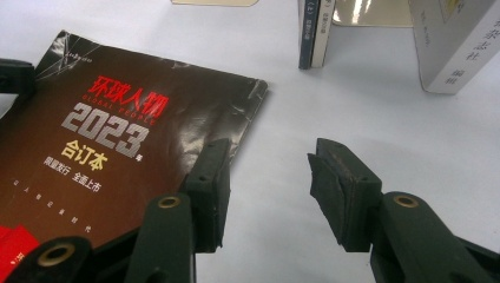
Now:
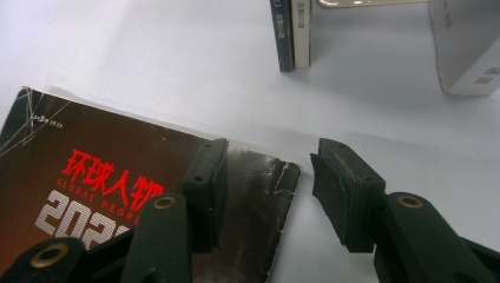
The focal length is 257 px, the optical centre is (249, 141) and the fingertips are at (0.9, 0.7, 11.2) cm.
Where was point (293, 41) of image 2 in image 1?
[314, 43]
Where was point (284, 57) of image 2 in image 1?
[305, 55]
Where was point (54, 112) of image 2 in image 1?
[87, 52]
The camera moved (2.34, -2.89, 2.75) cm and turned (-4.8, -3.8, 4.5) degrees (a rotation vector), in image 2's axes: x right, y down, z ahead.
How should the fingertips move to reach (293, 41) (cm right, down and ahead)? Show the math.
Match in image 1: (314, 43)
Lens distortion: small
Without the rotation = (314, 43) rotated by (4.8, 3.8, -4.5) degrees = (326, 9)
Parallax in x = 326 - 293 = 33 px
Pixels from centre = 326 - 249 = 77 px
Depth = (focal length · move right - pixels from centre · move ahead) / parallax = (257 · 2.34 - 77 · 2.75) / 33 = (601.38 - 211.75) / 33 = 389.63 / 33 = 11.8 cm
Right of the camera = (x - centre x) · depth / focal length = (293 - 249) · 11.8 / 257 = 2.0 cm
Down from the camera = (y - centre y) · depth / focal length = (41 - 141) · 11.8 / 257 = -4.6 cm
Offset = (right, down, depth) - fingertips = (2.0, -4.6, 11.8) - (0.9, 0.7, 11.2) = (1.1, -5.3, 0.6) cm
Is that point where the fingertips would close? no
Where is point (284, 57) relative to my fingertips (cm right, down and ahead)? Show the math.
Match in image 1: (305, 55)
Lens distortion: small
Without the rotation = (305, 55) rotated by (4.8, 3.8, -4.5) degrees = (317, 24)
Parallax in x = 317 - 284 = 33 px
Pixels from centre = 317 - 249 = 68 px
Depth = (focal length · move right - pixels from centre · move ahead) / parallax = (257 · 2.34 - 68 · 2.75) / 33 = (601.38 - 187) / 33 = 414.38 / 33 = 12.6 cm
Right of the camera = (x - centre x) · depth / focal length = (284 - 249) · 12.6 / 257 = 1.7 cm
Down from the camera = (y - centre y) · depth / focal length = (57 - 141) · 12.6 / 257 = -4.1 cm
Offset = (right, down, depth) - fingertips = (1.7, -4.1, 12.6) - (0.9, 0.7, 11.2) = (0.8, -4.8, 1.4) cm
Is that point where the fingertips would close? no
